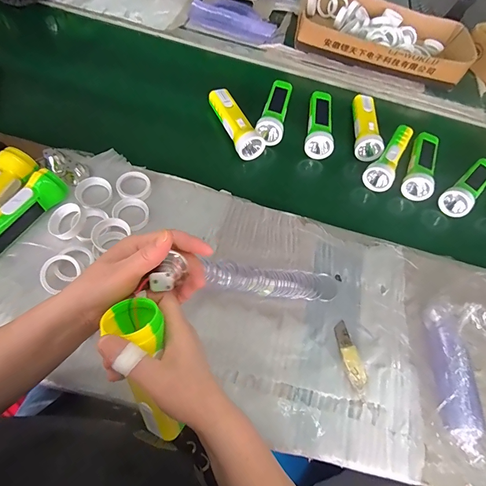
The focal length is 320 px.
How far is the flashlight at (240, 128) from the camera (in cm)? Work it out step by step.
Edge pixels: (214, 89), (257, 157)
Physical size ≈ 15.7 cm
Size in the image = √((257 - 214)² + (157 - 89)²) = 80 px
Distance from the camera = focal length × physical size / size in the image = 320 × 15.7 / 80 = 62.8 cm
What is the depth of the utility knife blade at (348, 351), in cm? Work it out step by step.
Edge pixels: (338, 322), (362, 389)
Physical size ≈ 10.2 cm
Size in the image = √((362 - 338)² + (389 - 322)²) = 71 px
Distance from the camera = focal length × physical size / size in the image = 320 × 10.2 / 71 = 46.0 cm
